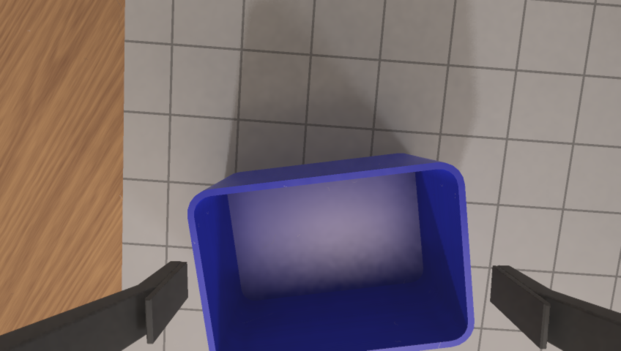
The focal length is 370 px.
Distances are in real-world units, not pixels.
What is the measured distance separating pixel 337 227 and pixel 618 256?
0.623 feet

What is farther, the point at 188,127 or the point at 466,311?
the point at 188,127

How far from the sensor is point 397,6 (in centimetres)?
22.6

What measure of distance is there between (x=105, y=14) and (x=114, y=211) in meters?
0.124

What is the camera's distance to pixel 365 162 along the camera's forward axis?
0.201 m

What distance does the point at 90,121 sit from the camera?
0.234 meters

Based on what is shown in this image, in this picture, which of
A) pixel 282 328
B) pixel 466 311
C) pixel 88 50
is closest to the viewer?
pixel 466 311

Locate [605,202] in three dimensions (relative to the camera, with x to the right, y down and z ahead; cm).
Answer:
(19.4, 1.8, 24.2)

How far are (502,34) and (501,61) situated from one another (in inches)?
0.65

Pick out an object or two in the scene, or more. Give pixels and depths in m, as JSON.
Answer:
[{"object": "bin", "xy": [335, 257], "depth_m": 0.242}]

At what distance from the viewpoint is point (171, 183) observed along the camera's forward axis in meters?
0.238

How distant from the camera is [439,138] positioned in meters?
0.236

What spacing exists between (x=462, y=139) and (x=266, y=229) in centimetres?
13.9

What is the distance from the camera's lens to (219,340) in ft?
0.602

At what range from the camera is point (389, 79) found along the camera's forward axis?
0.231 meters

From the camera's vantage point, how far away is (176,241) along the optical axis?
0.243 meters

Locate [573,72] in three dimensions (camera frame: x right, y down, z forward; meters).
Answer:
(0.166, -0.065, 0.231)

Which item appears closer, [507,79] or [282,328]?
[282,328]
